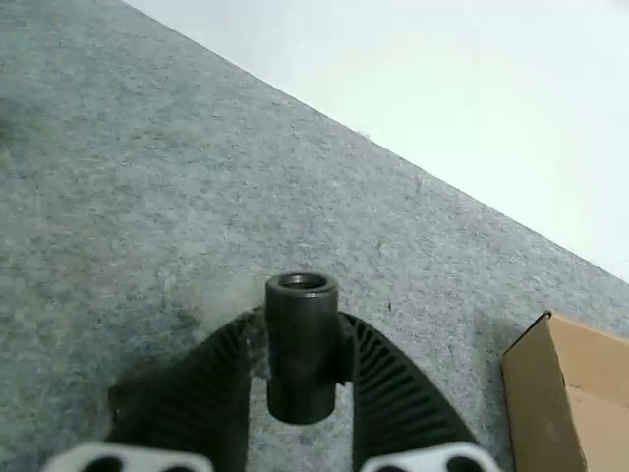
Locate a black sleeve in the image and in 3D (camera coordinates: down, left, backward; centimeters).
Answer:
(301, 344), at (2.7, 0.6, -11.0)

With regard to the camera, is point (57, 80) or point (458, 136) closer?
point (57, 80)

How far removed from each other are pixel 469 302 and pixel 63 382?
255mm

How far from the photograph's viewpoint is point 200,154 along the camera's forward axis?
1.174 feet

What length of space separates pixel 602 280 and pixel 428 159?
7.74 inches

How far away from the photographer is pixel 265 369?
11.6cm

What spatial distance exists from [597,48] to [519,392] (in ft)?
0.91

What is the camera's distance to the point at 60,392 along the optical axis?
190 mm

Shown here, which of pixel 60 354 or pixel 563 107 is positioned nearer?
pixel 60 354

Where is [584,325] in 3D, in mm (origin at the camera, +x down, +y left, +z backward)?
(52, -149, -256)

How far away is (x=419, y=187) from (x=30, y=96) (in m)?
0.34

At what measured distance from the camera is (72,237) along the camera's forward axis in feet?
0.84

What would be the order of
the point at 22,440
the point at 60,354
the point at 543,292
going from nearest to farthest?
the point at 22,440
the point at 60,354
the point at 543,292

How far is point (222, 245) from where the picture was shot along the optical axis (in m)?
0.29

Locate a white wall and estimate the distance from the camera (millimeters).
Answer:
(472, 89), 411 millimeters

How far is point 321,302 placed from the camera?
4.32 inches

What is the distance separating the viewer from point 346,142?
457 mm

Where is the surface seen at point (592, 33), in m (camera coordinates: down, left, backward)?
(-0.160, -0.210, -0.349)

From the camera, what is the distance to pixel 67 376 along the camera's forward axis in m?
0.20
